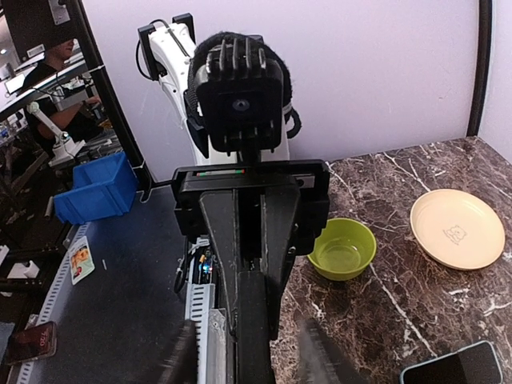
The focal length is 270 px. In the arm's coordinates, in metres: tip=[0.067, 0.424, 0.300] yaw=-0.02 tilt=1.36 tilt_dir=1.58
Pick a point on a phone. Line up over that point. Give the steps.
Phone: pixel (433, 372)
Spot straight below the gripper: (249, 331)
Gap right in the picture ~ 0.191 m
Gap up in the picture ~ 0.010 m (measured parallel to the ground, though from here the point appears below the landing spot)
Picture right, in the arm's axes = (cos(yaw), sin(yaw)) = (cos(-0.02), sin(-0.02)) = (1.000, -0.020)
Picture up, in the arm's axes = (-sin(yaw), cos(yaw)) = (0.020, 1.000)
Move = gap right * picture right + gap up * picture up = 0.191 * (1.000, -0.020) + 0.010 * (0.020, 1.000) = (0.191, 0.006) m
Target = tip + move = (0.067, 0.424) + (0.191, 0.006) = (0.258, 0.430) m
Distance to move = sqrt(0.191**2 + 0.006**2) = 0.191 m
Already lined up (within 0.02 m)? 0.191 >= 0.02, so no
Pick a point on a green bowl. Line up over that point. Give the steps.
Green bowl: pixel (346, 247)
Spot straight below the gripper: (249, 331)
Gap right in the picture ~ 0.117 m
Gap up in the picture ~ 0.250 m
Picture right, in the arm's axes = (cos(yaw), sin(yaw)) = (cos(-0.02), sin(-0.02)) = (1.000, -0.020)
Picture up, in the arm's axes = (-sin(yaw), cos(yaw)) = (0.020, 1.000)
Move = gap right * picture right + gap up * picture up = 0.117 * (1.000, -0.020) + 0.250 * (0.020, 1.000) = (0.122, 0.248) m
Target = tip + move = (0.067, 0.424) + (0.122, 0.248) = (0.189, 0.672) m
Distance to move = sqrt(0.122**2 + 0.248**2) = 0.276 m
Already lined up (within 0.02 m)? 0.276 >= 0.02, so no
